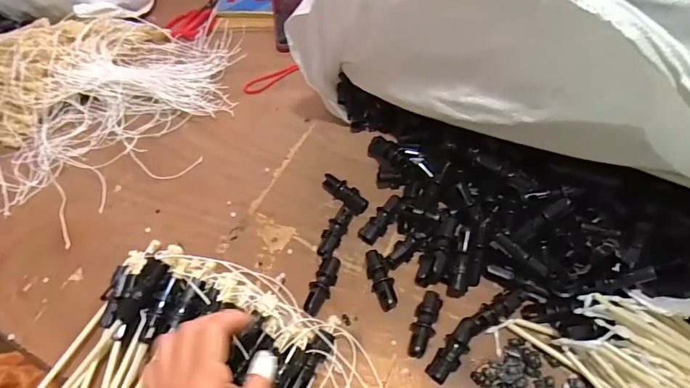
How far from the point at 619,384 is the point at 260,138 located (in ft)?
1.612

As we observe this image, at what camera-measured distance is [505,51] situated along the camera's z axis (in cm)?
40.0

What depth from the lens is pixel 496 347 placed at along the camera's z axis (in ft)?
1.436

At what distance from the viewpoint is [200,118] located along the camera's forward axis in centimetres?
64.2

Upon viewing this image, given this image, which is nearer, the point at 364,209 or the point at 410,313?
the point at 410,313

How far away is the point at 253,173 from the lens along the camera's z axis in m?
0.588

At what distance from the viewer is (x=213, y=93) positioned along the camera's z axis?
66.9 centimetres

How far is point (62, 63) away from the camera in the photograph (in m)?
0.646

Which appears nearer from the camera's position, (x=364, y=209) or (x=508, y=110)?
(x=508, y=110)

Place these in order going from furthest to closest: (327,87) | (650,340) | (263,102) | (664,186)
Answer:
(263,102) > (327,87) > (664,186) > (650,340)

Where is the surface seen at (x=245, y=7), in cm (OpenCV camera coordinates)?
(-17.5, -32.6, 77.6)

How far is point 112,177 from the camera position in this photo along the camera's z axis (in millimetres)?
599

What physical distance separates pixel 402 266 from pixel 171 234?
0.923ft

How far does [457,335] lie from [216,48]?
58.0cm

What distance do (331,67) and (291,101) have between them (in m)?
0.099

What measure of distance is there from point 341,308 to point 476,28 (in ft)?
1.015

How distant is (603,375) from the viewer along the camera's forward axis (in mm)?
400

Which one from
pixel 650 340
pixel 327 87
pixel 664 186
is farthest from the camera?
pixel 327 87

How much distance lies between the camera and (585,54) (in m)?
0.354

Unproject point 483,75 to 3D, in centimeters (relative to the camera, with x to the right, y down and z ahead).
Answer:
(13.5, -11.5, 43.1)

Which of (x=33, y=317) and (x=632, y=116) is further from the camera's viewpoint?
(x=33, y=317)

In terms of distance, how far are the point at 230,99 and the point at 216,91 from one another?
2.8cm

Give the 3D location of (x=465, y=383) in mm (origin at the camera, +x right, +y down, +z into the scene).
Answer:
(114, 180, 421)
